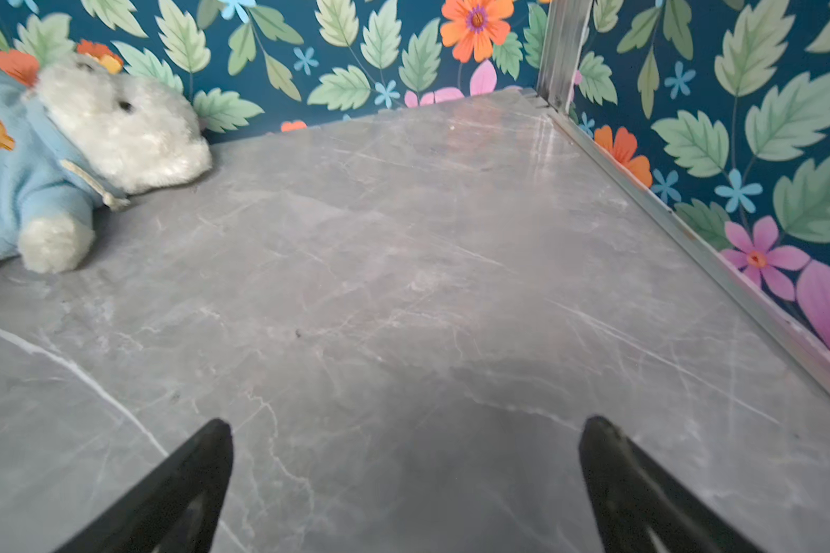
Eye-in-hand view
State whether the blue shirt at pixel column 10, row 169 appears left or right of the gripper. left
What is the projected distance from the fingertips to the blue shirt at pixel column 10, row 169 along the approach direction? about 7.8 inches
